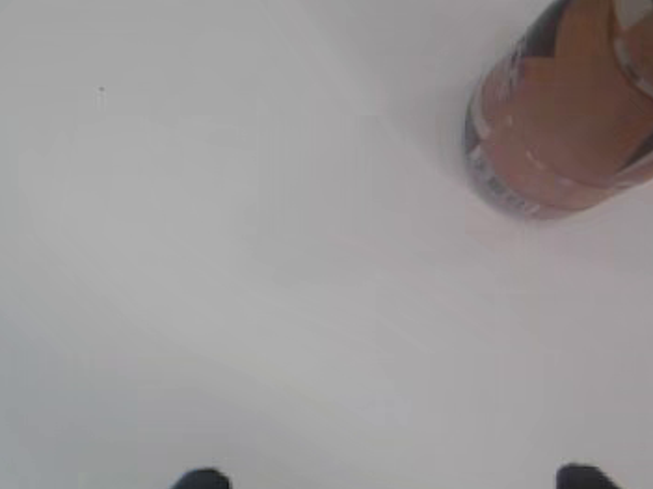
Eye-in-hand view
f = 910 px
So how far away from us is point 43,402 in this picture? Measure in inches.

approximately 11 in

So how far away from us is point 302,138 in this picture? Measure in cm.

approximately 31 cm

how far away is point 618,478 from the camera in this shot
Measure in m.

approximately 0.31 m

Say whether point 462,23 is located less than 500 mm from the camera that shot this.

yes

